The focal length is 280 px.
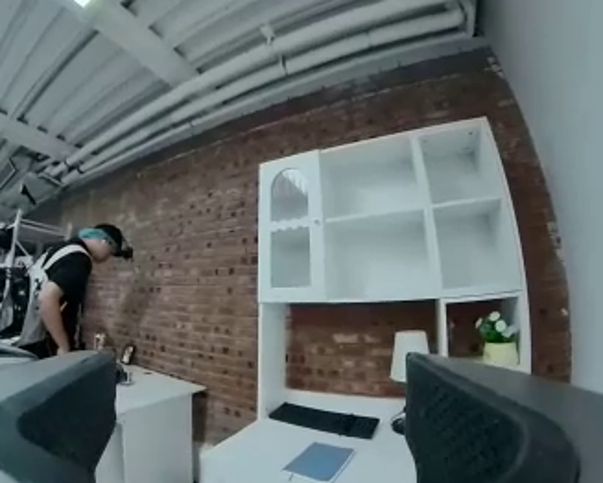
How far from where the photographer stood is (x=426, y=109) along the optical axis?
1376 millimetres

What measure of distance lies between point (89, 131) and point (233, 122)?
1.770 meters

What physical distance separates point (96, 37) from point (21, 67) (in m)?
0.811

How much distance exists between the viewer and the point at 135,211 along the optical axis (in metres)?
2.128

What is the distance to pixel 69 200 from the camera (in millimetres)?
2751

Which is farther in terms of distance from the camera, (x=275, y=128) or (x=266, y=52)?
(x=275, y=128)

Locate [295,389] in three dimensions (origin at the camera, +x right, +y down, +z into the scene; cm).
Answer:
(-1.3, 75.1, 133.5)

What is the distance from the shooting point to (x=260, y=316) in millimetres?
1169

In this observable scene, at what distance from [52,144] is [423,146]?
11.529 ft

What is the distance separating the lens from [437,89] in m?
1.368

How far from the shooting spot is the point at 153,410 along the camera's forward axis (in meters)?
1.170

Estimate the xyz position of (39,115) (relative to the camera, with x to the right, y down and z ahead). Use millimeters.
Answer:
(-2562, -1249, 1880)

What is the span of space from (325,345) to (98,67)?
8.102ft

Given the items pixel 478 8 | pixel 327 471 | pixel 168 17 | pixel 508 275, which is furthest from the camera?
pixel 168 17

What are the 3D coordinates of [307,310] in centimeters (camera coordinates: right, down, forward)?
(3.2, 35.5, 142.4)

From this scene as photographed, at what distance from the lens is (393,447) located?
33.01 inches

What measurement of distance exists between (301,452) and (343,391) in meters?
0.503

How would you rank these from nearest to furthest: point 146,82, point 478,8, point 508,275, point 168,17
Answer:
1. point 508,275
2. point 478,8
3. point 168,17
4. point 146,82

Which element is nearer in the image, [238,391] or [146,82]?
[238,391]

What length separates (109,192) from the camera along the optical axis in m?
2.367

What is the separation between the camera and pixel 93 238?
1384mm

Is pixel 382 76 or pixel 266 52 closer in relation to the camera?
pixel 266 52

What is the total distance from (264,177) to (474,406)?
50.82 inches
